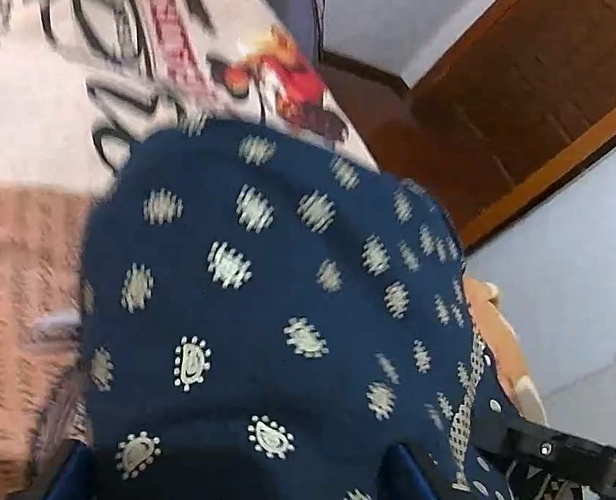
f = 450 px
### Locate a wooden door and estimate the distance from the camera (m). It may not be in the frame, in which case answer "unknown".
572,38, 1.45 m

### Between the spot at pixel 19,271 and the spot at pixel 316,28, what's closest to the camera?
The spot at pixel 19,271

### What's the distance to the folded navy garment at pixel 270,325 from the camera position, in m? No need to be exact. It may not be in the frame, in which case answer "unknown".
0.11 m

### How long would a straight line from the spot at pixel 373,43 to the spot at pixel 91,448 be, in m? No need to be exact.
2.04 m

